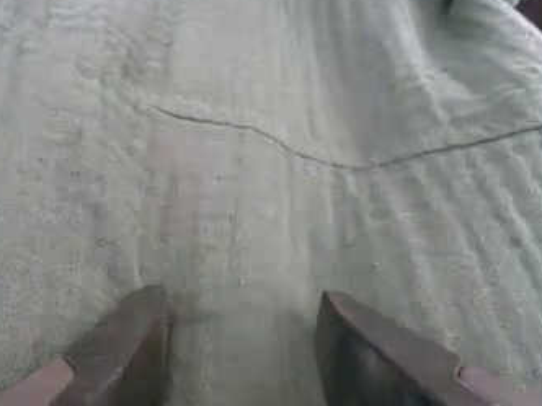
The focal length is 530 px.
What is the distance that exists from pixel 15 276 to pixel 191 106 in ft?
0.23

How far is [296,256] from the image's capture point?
5.02 inches

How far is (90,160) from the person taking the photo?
12.8 centimetres

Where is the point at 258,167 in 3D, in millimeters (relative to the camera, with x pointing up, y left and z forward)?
(9, 4, 142)

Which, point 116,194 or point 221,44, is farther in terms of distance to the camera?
point 221,44

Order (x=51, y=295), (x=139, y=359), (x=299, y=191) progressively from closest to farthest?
(x=139, y=359), (x=51, y=295), (x=299, y=191)

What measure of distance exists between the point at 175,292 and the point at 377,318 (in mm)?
42

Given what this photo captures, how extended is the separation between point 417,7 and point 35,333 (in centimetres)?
18.2

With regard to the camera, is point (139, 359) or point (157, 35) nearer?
point (139, 359)

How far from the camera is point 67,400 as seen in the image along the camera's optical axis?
0.06 metres

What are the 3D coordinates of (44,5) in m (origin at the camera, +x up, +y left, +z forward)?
(0.064, 0.072, 0.162)

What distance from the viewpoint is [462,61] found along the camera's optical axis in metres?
0.19

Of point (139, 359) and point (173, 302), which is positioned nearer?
point (139, 359)

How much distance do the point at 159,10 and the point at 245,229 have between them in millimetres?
94

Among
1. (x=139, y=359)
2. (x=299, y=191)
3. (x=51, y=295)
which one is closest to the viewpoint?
(x=139, y=359)

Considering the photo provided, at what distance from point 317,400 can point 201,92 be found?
0.09 meters

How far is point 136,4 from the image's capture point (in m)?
0.18

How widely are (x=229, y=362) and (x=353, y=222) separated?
0.05 meters

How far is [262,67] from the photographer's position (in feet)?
0.56

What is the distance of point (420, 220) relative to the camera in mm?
143

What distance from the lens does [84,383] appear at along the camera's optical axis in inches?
2.44

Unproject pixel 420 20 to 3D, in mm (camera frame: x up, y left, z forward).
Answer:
(67, -53, 208)

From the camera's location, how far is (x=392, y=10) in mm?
202
